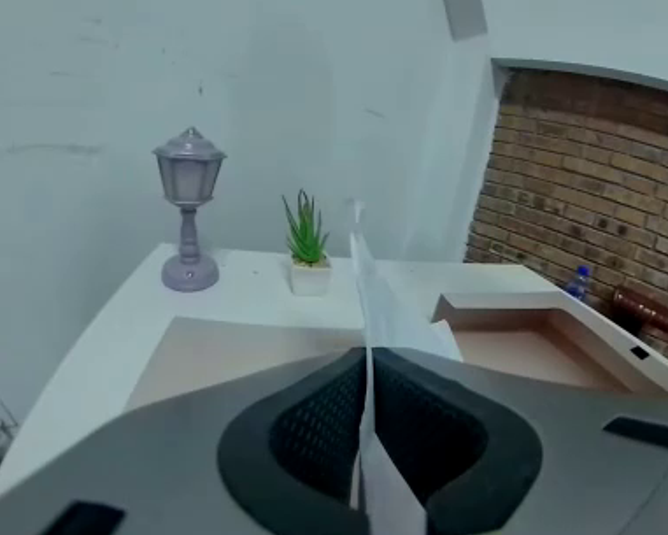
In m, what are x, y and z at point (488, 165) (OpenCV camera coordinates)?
(0.623, -0.397, 0.906)

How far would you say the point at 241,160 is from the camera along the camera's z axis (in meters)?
0.489

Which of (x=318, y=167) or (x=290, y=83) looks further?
(x=318, y=167)

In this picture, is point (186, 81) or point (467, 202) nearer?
point (186, 81)

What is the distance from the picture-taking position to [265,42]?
1.288 feet

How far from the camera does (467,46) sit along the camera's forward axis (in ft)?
2.187

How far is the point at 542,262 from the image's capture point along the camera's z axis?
0.836 meters

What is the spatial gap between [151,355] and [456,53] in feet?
3.771

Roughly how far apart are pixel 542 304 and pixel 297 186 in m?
0.537

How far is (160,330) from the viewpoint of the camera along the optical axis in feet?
0.817

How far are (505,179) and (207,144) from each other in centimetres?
103.7

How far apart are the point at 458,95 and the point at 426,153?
24.5 cm

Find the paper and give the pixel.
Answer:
(372, 316)

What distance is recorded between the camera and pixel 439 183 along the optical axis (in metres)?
0.891

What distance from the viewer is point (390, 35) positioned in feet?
1.783

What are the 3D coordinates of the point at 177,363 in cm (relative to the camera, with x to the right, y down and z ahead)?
(-13.8, 8.9, 22.1)

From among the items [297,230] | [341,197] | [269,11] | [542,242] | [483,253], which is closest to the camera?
[297,230]

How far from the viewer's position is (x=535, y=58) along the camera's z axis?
560 mm
